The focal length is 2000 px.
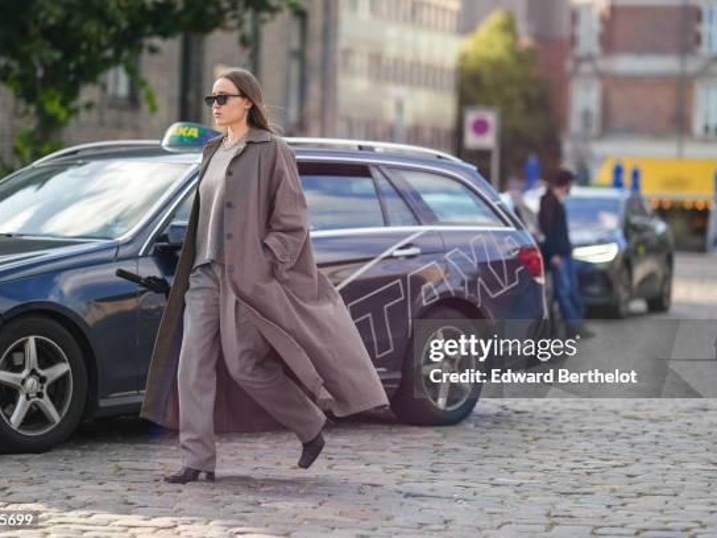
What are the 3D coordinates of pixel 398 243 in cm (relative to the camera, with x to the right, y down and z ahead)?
(23, -15, 1156)

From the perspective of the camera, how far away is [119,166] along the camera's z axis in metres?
11.1

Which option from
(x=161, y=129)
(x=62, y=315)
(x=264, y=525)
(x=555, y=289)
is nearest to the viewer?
(x=264, y=525)

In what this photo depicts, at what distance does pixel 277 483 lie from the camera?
358 inches

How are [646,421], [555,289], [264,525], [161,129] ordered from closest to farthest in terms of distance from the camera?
[264,525]
[646,421]
[555,289]
[161,129]

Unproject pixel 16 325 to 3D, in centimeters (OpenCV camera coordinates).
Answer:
(-166, 27, 970)

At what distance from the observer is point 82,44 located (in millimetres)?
18604

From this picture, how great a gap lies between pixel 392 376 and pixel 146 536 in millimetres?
3975

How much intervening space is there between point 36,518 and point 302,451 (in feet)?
6.52

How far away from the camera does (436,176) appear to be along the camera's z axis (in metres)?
12.2

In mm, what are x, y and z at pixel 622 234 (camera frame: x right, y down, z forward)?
(2991, -395, 22636)

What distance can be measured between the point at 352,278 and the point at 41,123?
8935mm

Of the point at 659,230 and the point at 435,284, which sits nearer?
the point at 435,284

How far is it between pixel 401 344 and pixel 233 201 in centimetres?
274

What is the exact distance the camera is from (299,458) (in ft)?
31.7

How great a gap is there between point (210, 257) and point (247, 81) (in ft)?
2.66

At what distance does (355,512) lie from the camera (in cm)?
827

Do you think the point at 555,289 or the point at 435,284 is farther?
the point at 555,289

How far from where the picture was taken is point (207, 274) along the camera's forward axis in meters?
8.92

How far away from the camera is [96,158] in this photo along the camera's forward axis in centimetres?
1137

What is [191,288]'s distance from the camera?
8.93 m

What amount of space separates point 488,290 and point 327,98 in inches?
898
